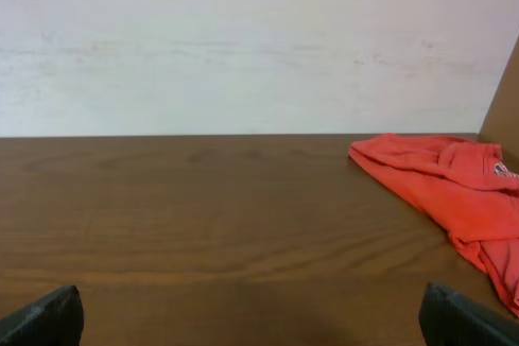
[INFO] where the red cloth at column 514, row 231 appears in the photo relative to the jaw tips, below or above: above
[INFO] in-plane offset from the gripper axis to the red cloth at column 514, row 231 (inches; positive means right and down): [+11.7, +5.3]
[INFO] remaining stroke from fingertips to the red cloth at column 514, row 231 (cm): 25.9
